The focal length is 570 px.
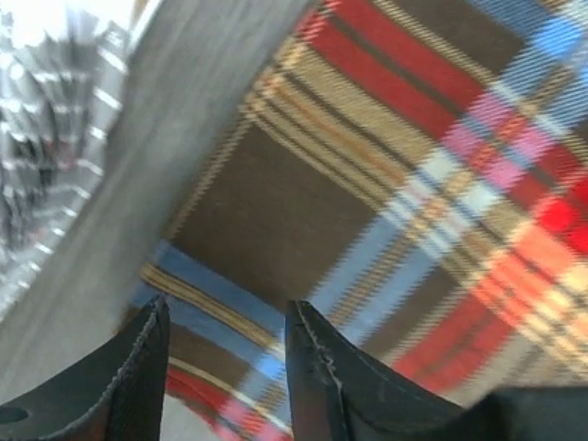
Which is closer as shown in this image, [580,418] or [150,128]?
[580,418]

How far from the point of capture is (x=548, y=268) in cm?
15.3

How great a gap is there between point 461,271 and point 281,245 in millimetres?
50

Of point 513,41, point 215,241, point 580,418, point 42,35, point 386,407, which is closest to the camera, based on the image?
point 580,418

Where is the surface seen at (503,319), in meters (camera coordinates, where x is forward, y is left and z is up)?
(0.159, -0.057, -0.027)

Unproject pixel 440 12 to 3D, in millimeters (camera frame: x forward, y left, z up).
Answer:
(144, -36, 51)

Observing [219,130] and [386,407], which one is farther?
[219,130]

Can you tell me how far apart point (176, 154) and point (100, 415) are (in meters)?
0.102

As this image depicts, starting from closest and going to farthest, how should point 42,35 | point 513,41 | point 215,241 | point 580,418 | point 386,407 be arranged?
point 580,418
point 386,407
point 42,35
point 513,41
point 215,241

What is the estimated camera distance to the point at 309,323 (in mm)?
124

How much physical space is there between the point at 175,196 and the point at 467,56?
87 millimetres

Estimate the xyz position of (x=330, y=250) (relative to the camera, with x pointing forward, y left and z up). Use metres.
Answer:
(0.162, -0.010, -0.008)

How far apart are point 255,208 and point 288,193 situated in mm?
10

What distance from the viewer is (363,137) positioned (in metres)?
0.154

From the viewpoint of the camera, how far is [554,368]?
0.526ft

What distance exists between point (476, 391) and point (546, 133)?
0.074 m

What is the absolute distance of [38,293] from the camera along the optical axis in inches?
7.03

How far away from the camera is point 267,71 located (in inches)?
6.03

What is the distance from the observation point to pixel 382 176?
0.511 ft

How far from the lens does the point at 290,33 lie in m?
0.151

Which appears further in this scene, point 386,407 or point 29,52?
point 29,52

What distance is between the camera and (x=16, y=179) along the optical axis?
0.394 feet

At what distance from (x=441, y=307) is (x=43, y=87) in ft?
0.381
